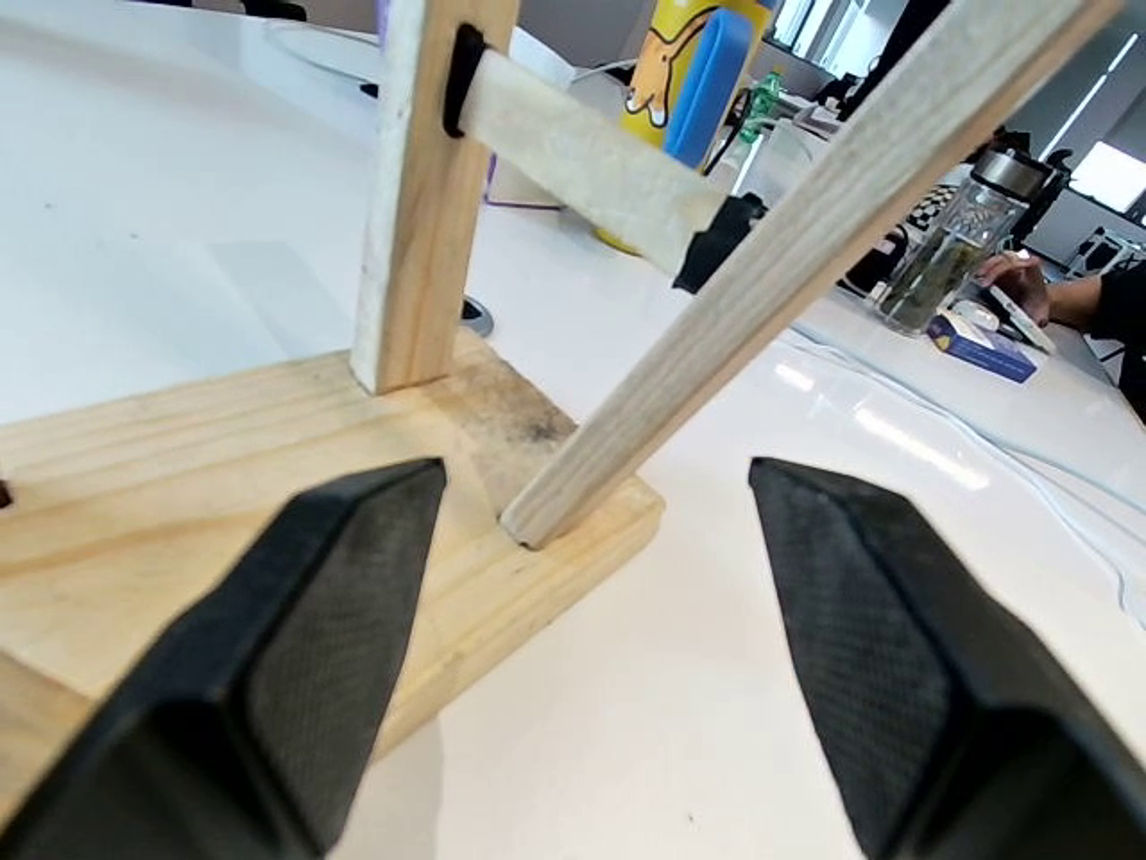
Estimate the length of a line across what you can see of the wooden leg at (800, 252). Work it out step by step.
Physical size: about 1.8 cm
Edges: (766, 218), (831, 284)
Apparent size = sqrt((831 - 766)^2 + (284 - 218)^2) = 93 px
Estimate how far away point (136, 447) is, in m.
0.15
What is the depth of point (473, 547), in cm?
16.4
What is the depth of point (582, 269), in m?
0.43
